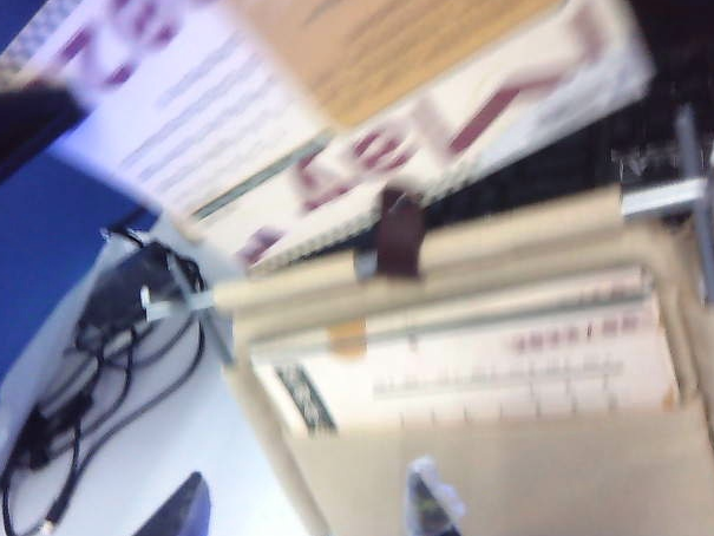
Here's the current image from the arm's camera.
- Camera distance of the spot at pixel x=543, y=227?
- 6.8 inches
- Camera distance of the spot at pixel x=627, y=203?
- 6.5 inches
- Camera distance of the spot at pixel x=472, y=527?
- 9.3 inches
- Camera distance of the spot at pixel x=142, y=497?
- 15.0 inches
